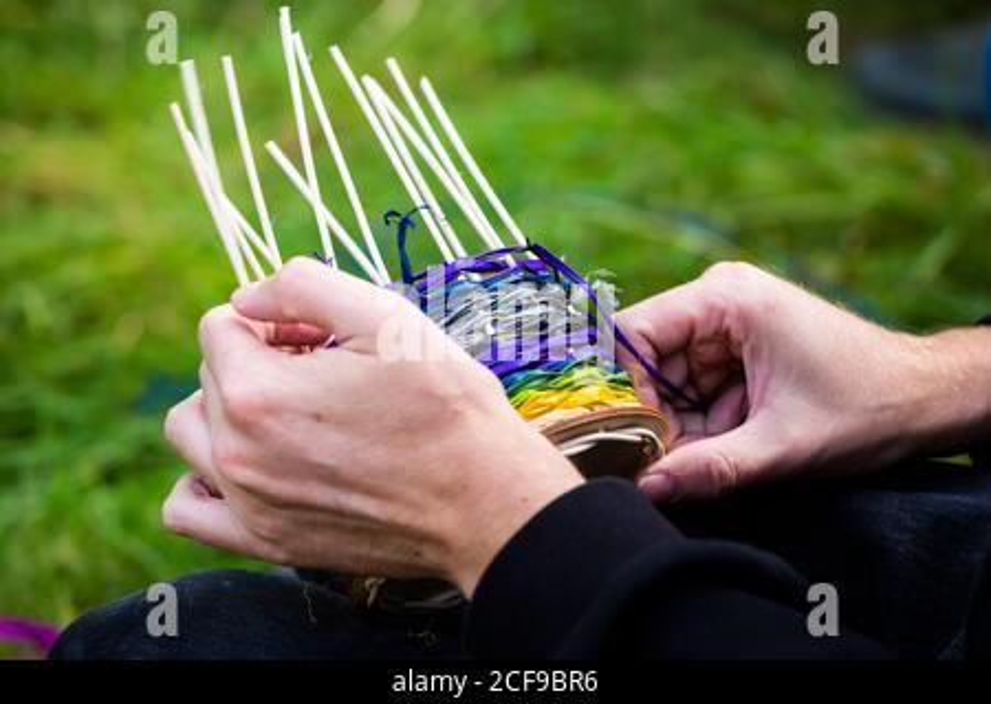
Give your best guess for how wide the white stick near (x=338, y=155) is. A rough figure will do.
4 mm

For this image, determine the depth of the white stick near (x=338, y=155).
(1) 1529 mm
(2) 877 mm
(2) 877 mm

